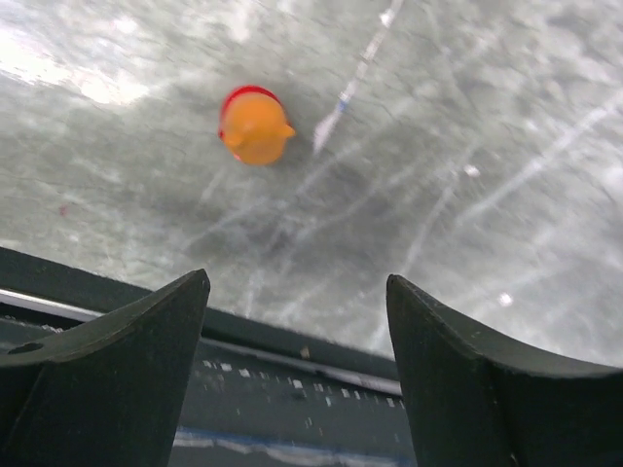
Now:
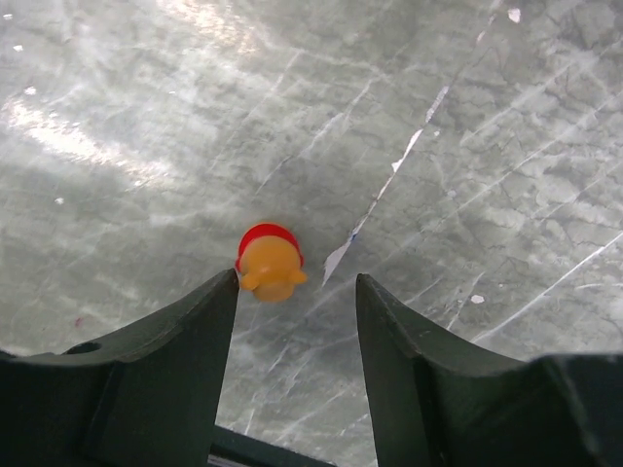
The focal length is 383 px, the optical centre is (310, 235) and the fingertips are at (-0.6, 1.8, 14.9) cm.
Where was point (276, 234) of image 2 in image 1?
[261, 92]
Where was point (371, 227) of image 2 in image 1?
[361, 92]
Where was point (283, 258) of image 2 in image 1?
[269, 113]
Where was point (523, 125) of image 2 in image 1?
out of view
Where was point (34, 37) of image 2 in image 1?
out of view
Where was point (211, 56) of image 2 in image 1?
out of view
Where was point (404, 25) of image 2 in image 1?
out of view
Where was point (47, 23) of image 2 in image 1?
out of view
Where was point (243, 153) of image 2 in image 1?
[215, 6]
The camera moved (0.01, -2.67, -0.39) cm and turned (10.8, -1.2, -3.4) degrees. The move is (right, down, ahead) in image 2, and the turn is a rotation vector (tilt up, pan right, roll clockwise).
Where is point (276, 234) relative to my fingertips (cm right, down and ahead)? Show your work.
In image 1: (261, 92)
Lens distortion: small
Corrected for the turn = (261, 92) rotated by (-10.8, 1.2, 3.4) degrees = (277, 168)
Disparity in y = 168 - 234 = -66 px
Pixels from centre = 168 - 235 = -67 px
Depth = (focal length · move down - pixels from centre · move ahead) / disparity = (383 · (-2.67) - (-67) · (-0.39)) / (-66) = (-1022.61 - 26.13) / (-66) = -1048.74 / (-66) = 15.9 cm
Right of the camera = (x - centre x) · depth / focal length = (276 - 310) · 15.9 / 383 = -1.4 cm
Down from the camera = (y - centre y) · depth / focal length = (234 - 235) · 15.9 / 383 = 0.0 cm
Offset = (right, down, depth) - fingertips = (-1.4, 0.0, 15.9) - (-0.6, 1.8, 14.9) = (-0.8, -1.8, 1.0) cm
Between the fingers? no
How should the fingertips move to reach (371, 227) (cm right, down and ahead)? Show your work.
In image 1: (361, 92)
Lens distortion: small
Corrected for the turn = (361, 92) rotated by (-10.8, 1.2, 3.4) degrees = (372, 173)
Disparity in y = 173 - 227 = -54 px
Pixels from centre = 173 - 235 = -62 px
Depth = (focal length · move down - pixels from centre · move ahead) / disparity = (383 · (-2.67) - (-62) · (-0.39)) / (-54) = (-1022.61 - 24.18) / (-54) = -1046.79 / (-54) = 19.4 cm
Right of the camera = (x - centre x) · depth / focal length = (371 - 310) · 19.4 / 383 = 3.1 cm
Down from the camera = (y - centre y) · depth / focal length = (227 - 235) · 19.4 / 383 = -0.4 cm
Offset = (right, down, depth) - fingertips = (3.1, -0.4, 19.4) - (-0.6, 1.8, 14.9) = (3.7, -2.2, 4.5) cm
Between the fingers? no
